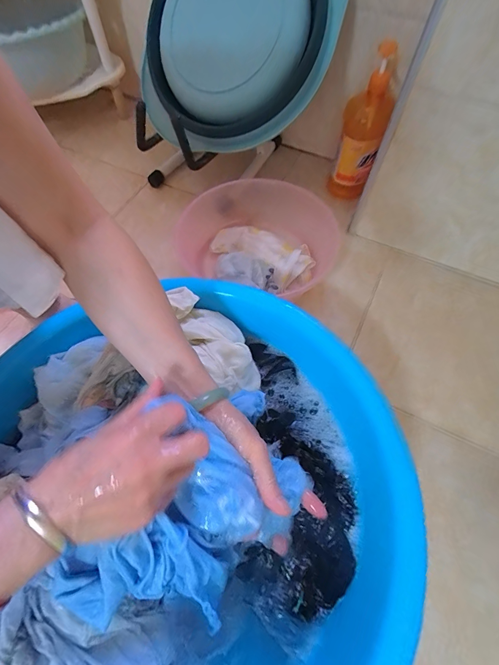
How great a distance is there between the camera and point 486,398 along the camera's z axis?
0.529m

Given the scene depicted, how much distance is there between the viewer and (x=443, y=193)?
56.5 cm

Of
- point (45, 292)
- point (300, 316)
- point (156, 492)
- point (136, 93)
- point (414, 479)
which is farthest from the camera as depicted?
point (136, 93)

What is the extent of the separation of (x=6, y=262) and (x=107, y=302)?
80mm

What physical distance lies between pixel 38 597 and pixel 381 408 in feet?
1.218

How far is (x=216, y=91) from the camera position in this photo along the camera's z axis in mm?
588

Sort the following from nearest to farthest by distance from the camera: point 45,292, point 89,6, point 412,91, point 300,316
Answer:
point 45,292, point 300,316, point 412,91, point 89,6

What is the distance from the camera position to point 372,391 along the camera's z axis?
1.185 ft

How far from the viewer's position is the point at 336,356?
0.385 meters

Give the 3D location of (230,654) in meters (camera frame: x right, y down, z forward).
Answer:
(-0.019, 0.331, 0.324)

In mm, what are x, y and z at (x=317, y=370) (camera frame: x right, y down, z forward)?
(88, 49, 408)

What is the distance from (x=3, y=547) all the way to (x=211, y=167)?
0.819m

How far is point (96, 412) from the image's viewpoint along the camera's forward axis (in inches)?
14.42

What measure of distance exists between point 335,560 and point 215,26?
83.3cm

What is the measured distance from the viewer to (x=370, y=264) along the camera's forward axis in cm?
68.2

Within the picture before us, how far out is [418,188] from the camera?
22.82 inches

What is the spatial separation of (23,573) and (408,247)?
0.753 m

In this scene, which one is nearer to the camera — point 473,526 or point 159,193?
point 473,526

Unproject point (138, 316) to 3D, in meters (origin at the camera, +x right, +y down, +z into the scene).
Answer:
(-0.106, -0.015, 0.300)

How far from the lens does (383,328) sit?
58.4cm

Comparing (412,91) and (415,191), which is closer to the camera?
(412,91)

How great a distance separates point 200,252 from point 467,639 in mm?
699
